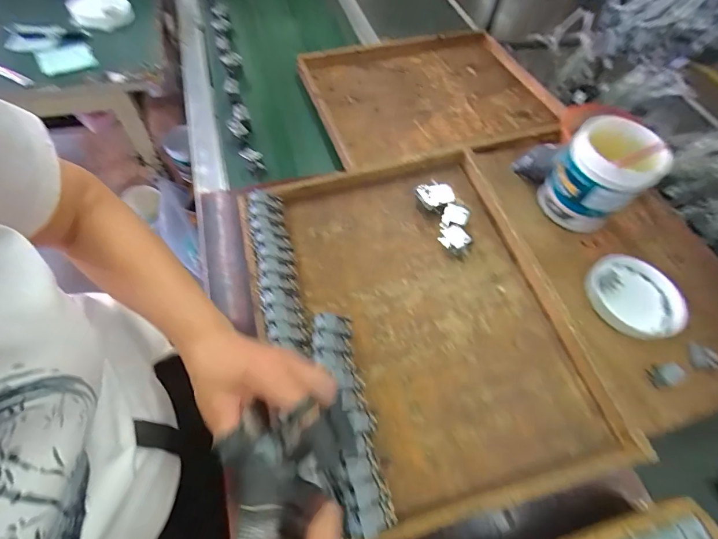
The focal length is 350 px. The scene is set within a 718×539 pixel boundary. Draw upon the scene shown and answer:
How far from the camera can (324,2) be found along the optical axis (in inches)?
38.08

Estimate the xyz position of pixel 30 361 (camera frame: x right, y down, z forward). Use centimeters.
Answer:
(-19.0, 5.3, 20.4)

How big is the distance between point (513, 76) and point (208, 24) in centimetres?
71.7

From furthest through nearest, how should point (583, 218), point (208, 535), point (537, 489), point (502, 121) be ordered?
point (502, 121) > point (583, 218) > point (208, 535) > point (537, 489)

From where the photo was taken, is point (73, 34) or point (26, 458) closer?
point (26, 458)

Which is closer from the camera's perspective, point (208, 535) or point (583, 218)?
point (208, 535)

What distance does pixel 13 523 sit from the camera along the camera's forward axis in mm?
186

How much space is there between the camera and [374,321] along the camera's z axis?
497mm

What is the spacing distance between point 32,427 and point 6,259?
0.317 feet

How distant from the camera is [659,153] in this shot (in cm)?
43.4

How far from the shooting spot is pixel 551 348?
456 millimetres

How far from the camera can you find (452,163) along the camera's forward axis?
23.87 inches

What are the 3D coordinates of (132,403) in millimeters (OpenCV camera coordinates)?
(-210, 124, 326)

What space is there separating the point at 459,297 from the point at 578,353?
0.16 meters

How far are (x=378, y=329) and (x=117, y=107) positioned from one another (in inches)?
29.11

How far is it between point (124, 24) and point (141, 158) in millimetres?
285

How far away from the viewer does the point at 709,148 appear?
877mm

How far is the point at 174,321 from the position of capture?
32.2 cm

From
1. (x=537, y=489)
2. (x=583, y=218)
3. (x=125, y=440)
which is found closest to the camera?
(x=125, y=440)

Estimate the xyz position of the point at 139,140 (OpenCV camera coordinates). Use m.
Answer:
(-0.518, -0.303, 0.830)

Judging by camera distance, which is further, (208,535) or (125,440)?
(208,535)

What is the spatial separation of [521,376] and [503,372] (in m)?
0.02

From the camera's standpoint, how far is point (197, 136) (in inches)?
27.20
